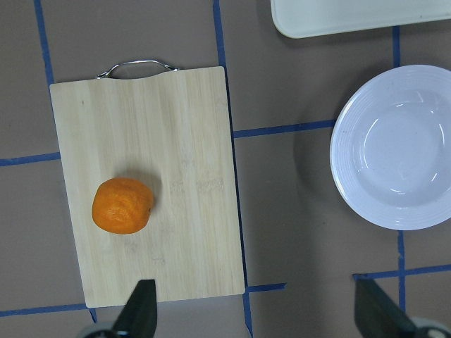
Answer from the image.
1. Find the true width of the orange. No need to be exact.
~7 cm
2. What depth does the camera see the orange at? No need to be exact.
~40 cm
